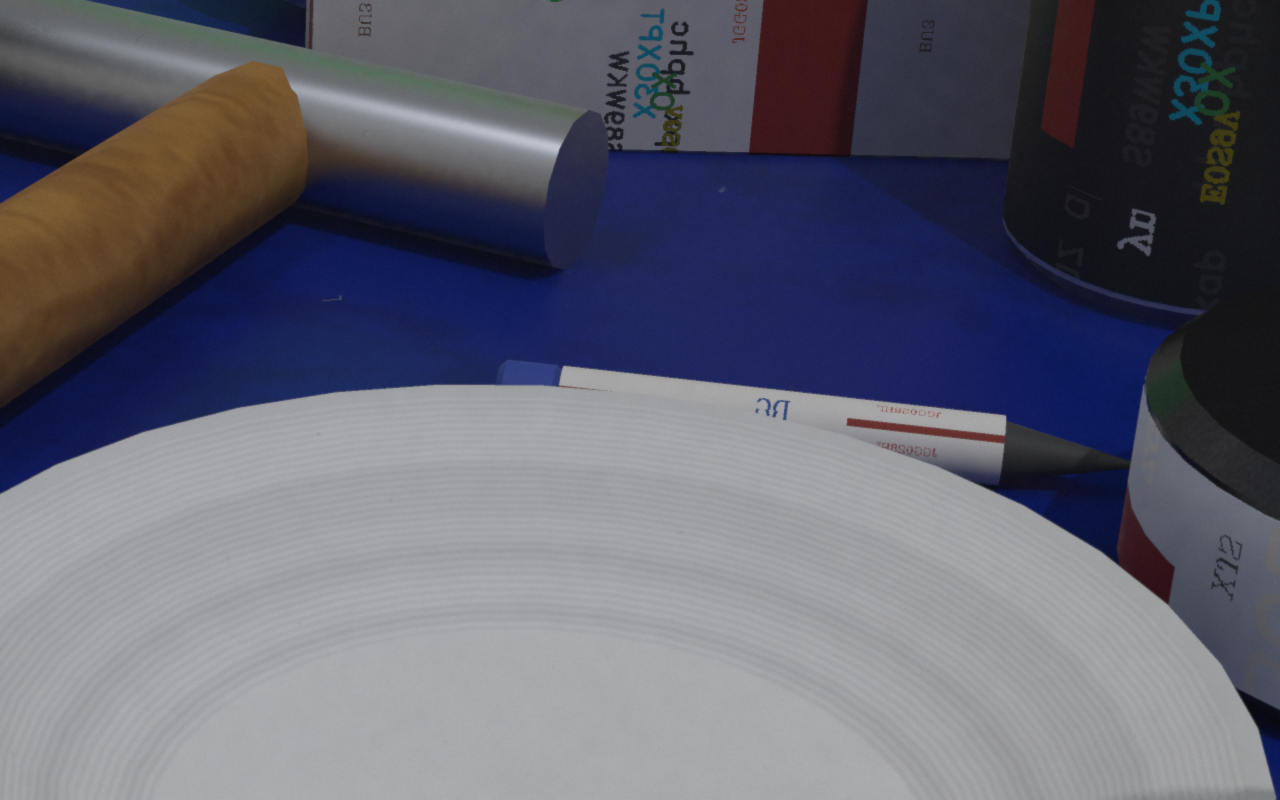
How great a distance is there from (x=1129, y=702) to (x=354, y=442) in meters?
0.109

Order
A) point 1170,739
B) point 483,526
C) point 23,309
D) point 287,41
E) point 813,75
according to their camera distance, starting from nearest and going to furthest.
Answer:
1. point 1170,739
2. point 483,526
3. point 23,309
4. point 813,75
5. point 287,41

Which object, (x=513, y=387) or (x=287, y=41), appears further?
(x=287, y=41)

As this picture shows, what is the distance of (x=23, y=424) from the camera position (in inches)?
17.46

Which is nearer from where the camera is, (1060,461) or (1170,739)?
(1170,739)

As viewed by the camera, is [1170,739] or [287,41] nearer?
[1170,739]

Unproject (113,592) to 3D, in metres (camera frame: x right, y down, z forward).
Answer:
(-0.065, 0.024, 0.376)

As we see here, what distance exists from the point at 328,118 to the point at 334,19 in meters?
0.039

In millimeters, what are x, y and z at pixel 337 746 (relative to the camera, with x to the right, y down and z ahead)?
(-36, 41, 367)

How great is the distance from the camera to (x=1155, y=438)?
1.318ft

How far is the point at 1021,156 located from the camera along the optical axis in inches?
20.29

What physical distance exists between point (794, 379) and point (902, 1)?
102 mm

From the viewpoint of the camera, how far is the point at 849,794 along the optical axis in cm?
36.5

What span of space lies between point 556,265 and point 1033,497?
0.321 ft

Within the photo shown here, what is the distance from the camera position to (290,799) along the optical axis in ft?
1.168

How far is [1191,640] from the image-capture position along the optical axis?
369mm

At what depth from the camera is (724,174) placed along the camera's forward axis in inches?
21.63

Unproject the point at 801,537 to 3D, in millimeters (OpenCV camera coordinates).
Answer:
(21, 18, 401)

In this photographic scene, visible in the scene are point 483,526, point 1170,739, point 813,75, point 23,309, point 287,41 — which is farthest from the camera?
point 287,41

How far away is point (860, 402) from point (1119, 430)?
0.047 metres

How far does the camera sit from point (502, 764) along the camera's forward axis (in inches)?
14.40

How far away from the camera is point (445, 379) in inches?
18.38

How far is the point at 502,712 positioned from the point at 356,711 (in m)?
0.018
